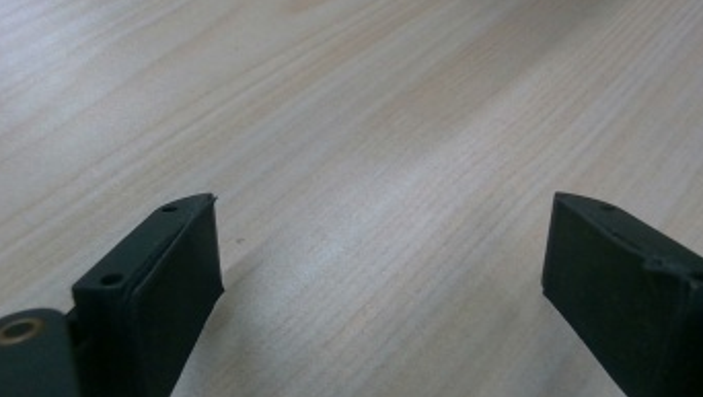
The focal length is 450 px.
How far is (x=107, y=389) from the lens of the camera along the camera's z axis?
0.218 ft

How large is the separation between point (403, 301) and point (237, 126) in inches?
2.79

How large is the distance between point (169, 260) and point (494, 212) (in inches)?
3.46

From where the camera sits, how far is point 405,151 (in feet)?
0.439

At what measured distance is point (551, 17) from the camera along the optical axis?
0.165m

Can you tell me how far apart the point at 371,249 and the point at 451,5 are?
0.103m

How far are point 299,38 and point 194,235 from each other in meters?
0.096

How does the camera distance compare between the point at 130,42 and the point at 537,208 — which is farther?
the point at 130,42

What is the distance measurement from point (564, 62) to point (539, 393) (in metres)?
0.110

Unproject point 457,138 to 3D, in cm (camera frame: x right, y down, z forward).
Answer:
(3.2, -1.8, 13.7)

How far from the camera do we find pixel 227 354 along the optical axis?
10.5 cm

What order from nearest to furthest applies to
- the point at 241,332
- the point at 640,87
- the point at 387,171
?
the point at 241,332
the point at 387,171
the point at 640,87

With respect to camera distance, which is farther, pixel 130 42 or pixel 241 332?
pixel 130 42

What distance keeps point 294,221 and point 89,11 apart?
11.0 cm

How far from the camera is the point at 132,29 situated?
151 mm

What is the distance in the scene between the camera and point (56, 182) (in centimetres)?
12.3

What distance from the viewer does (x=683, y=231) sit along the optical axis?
0.126 meters

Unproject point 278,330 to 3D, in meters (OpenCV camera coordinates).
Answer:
(-0.018, 0.032, 0.108)

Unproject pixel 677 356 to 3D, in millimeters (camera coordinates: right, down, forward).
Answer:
(47, 23, 65)

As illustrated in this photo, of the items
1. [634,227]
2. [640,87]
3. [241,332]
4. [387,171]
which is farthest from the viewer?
[640,87]

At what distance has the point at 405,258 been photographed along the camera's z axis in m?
0.118

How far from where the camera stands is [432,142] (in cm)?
13.6

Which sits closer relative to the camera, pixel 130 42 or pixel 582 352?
pixel 582 352
